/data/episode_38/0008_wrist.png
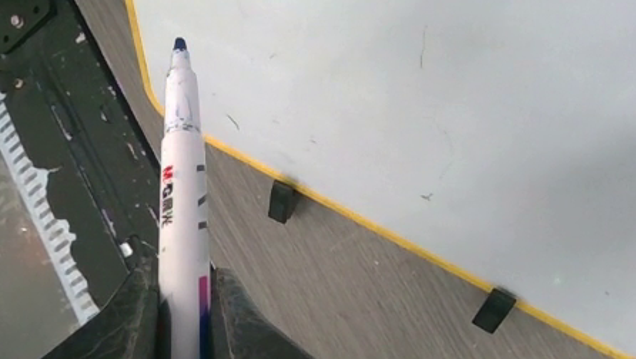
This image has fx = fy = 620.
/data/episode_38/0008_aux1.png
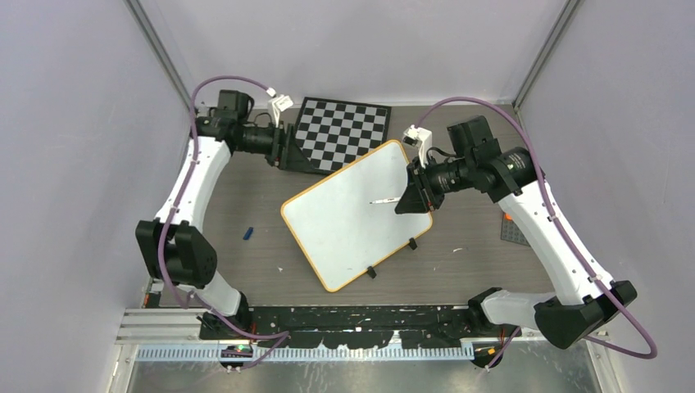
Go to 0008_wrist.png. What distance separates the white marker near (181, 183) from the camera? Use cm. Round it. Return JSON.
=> {"value_cm": 13}
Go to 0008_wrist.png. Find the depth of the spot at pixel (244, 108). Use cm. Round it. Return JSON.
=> {"value_cm": 38}
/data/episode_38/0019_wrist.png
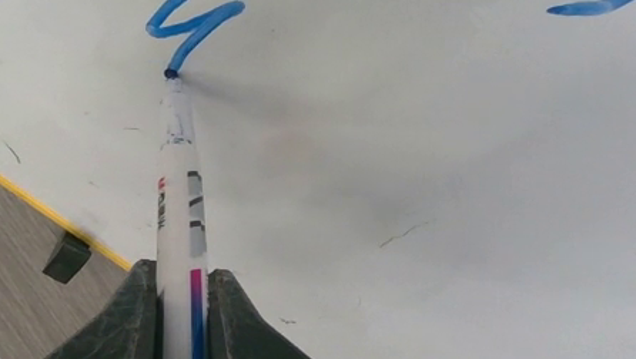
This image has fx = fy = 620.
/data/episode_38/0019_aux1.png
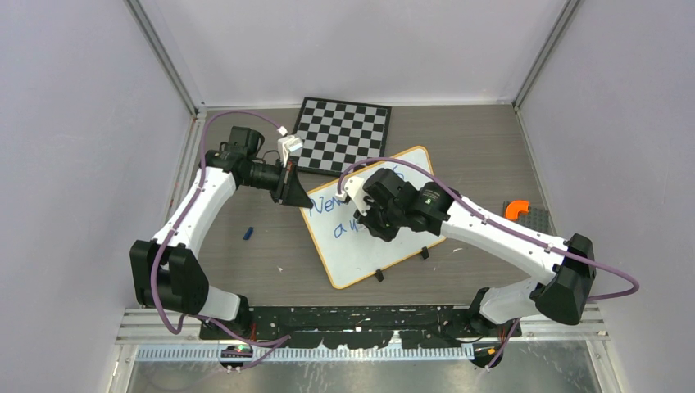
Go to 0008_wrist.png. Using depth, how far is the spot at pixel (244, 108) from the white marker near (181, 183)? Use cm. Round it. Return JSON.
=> {"value_cm": 26}
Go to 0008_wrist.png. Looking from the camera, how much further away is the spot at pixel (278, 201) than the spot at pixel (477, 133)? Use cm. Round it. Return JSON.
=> {"value_cm": 10}
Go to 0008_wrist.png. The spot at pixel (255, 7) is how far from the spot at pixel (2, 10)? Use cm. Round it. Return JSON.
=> {"value_cm": 31}
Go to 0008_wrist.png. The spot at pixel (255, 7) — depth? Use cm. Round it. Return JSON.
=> {"value_cm": 32}
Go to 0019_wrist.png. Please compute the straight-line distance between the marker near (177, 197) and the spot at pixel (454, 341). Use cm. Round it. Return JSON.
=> {"value_cm": 13}
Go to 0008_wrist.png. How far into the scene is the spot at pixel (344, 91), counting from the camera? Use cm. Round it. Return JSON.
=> {"value_cm": 32}
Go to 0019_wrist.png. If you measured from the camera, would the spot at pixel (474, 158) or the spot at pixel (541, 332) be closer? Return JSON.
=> {"value": "spot at pixel (474, 158)"}
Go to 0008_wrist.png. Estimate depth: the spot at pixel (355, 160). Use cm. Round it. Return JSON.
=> {"value_cm": 36}
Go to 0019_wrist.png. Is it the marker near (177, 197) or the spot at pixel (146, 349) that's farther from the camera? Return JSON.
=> {"value": "marker near (177, 197)"}
